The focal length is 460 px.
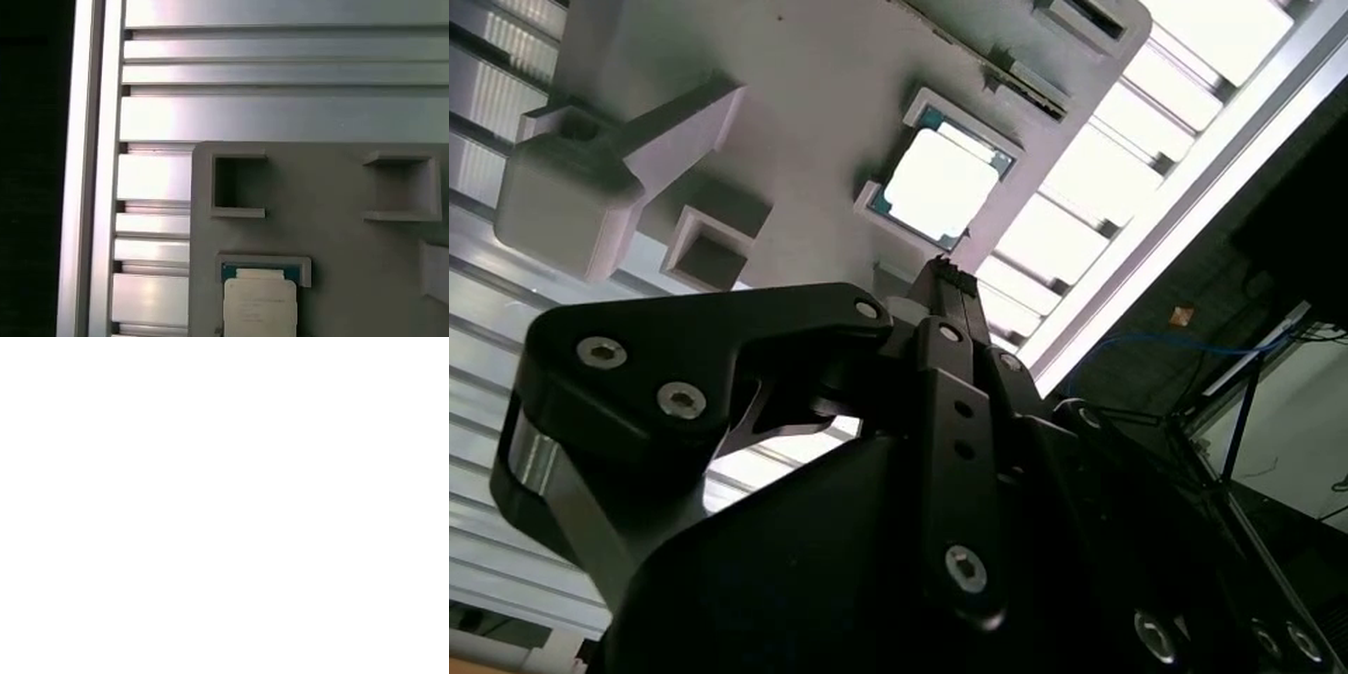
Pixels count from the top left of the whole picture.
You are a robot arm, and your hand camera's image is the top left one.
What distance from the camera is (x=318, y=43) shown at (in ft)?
0.988

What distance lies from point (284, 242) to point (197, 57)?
135 millimetres

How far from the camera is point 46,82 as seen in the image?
111.8 cm

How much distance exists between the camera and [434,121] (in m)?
0.291

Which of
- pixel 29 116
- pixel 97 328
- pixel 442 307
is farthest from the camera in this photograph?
pixel 29 116

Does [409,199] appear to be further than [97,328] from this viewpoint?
No

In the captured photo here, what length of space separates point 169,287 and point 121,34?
0.174 m

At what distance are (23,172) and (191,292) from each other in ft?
3.097

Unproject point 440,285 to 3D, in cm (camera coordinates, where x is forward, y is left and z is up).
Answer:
(25.9, -11.9, -6.4)

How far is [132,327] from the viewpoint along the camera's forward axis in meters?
0.301

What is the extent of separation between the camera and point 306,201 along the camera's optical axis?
11.39 inches

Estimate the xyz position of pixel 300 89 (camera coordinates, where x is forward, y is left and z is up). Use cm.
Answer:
(30.1, -4.9, 5.2)

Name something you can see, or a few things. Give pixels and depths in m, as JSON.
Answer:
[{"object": "cpu", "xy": [259, 317], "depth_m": 0.273}]

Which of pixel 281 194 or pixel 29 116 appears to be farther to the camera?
pixel 29 116

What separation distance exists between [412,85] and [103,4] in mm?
217

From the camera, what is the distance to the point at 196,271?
292mm

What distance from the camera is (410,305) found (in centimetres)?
28.1

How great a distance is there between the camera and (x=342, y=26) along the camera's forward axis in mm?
300
